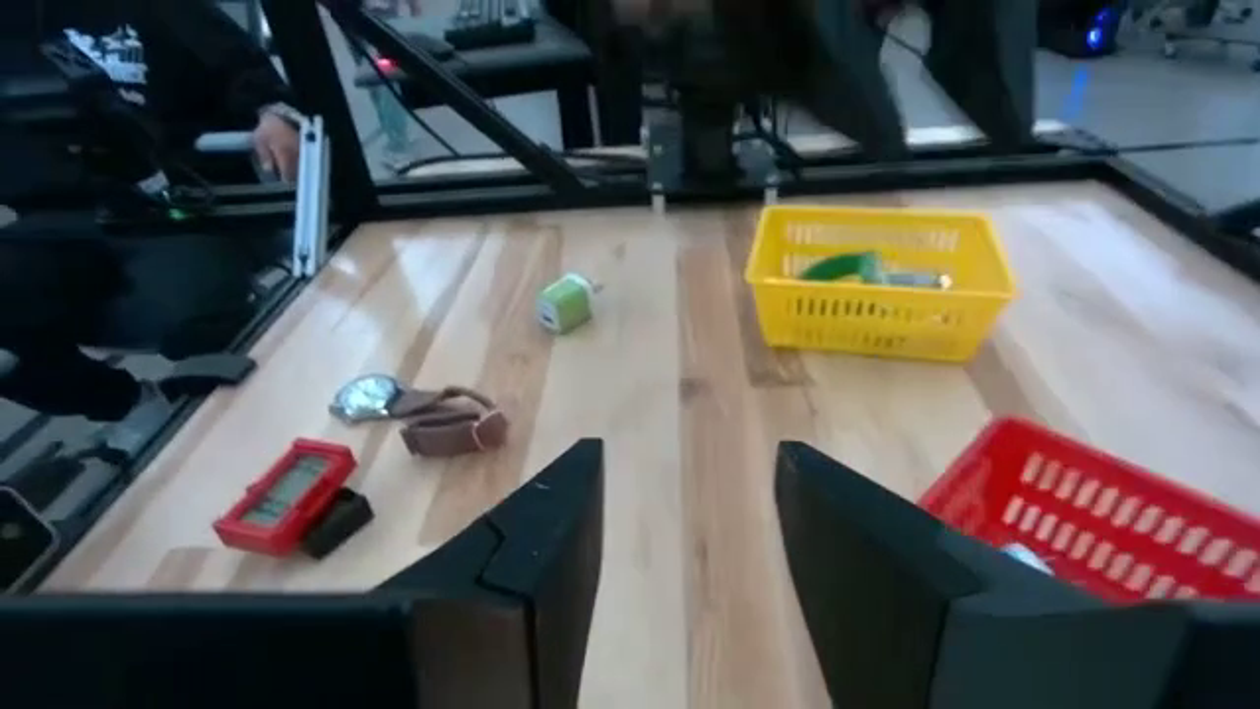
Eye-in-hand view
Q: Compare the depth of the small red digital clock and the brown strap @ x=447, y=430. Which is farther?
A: The brown strap.
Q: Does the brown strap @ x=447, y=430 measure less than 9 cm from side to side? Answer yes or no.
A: Yes.
